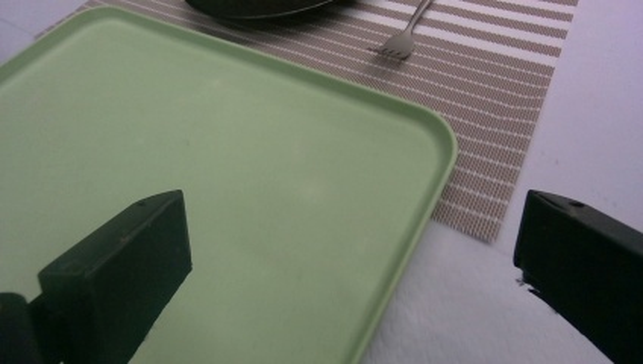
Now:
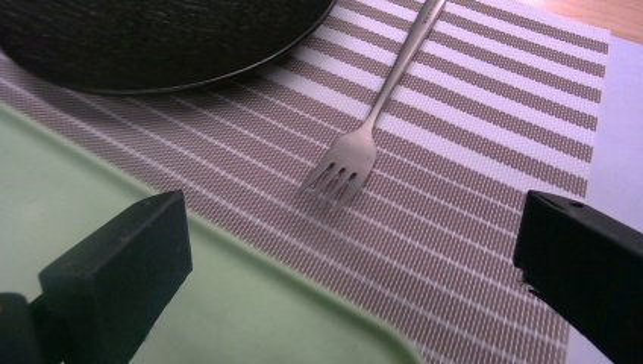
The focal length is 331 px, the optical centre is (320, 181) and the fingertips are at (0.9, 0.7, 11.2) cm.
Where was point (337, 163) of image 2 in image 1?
[388, 48]
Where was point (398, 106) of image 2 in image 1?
[427, 21]
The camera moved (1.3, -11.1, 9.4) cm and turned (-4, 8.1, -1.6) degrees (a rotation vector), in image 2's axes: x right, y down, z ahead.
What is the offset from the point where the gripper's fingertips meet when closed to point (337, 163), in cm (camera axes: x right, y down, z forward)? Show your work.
In image 1: (388, 48)
Lens distortion: small
Without the rotation = (388, 48) rotated by (4, -8.1, 1.6) degrees = (346, 25)
Shift in y = 25 − 163 = -138 px
Pixels from centre = 25 − 181 = -156 px
Depth = (focal length × move down − pixels from centre × move ahead) ÷ shift = (331 × (-11.1) − (-156) × 9.4) ÷ (-138) = (-3674.1 − (-1466.4)) ÷ (-138) = -2207.7 ÷ (-138) = 16.0 cm
Right of the camera = (x − centre x) × depth ÷ focal length = (337 − 320) × 16.0 ÷ 331 = 0.8 cm
Down from the camera = (y − centre y) × depth ÷ focal length = (163 − 181) × 16.0 ÷ 331 = -0.9 cm
Offset = (right, down, depth) − fingertips = (0.8, -0.9, 16.0) − (0.9, 0.7, 11.2) = (-0.1, -1.6, 4.8) cm
Between the fingers? no
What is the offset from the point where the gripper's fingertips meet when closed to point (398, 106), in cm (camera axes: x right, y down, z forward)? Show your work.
In image 1: (427, 21)
Lens distortion: small
Without the rotation = (427, 21) rotated by (4, -8.1, 1.6) degrees = (385, 0)
Shift in y = 0 − 106 = -106 px
Pixels from centre = 0 − 181 = -181 px
Depth = (focal length × move down − pixels from centre × move ahead) ÷ shift = (331 × (-11.1) − (-181) × 9.4) ÷ (-106) = (-3674.1 − (-1701.4)) ÷ (-106) = -1972.7 ÷ (-106) = 18.6 cm
Right of the camera = (x − centre x) × depth ÷ focal length = (398 − 320) × 18.6 ÷ 331 = 4.4 cm
Down from the camera = (y − centre y) × depth ÷ focal length = (106 − 181) × 18.6 ÷ 331 = -4.2 cm
Offset = (right, down, depth) − fingertips = (4.4, -4.2, 18.6) − (0.9, 0.7, 11.2) = (3.5, -4.9, 7.4) cm
Between the fingers? no
